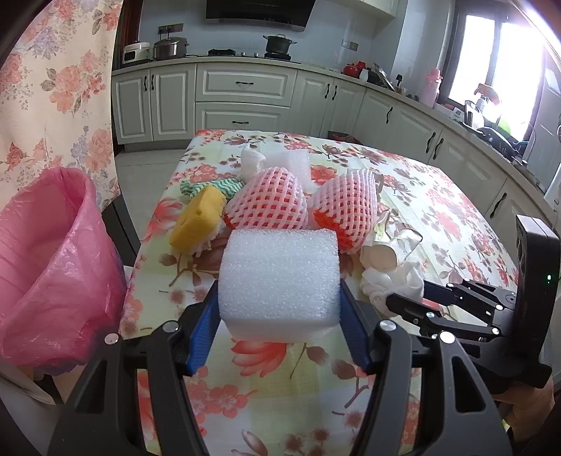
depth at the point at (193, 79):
120 cm
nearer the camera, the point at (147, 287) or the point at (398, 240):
the point at (147, 287)
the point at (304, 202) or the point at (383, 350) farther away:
the point at (304, 202)
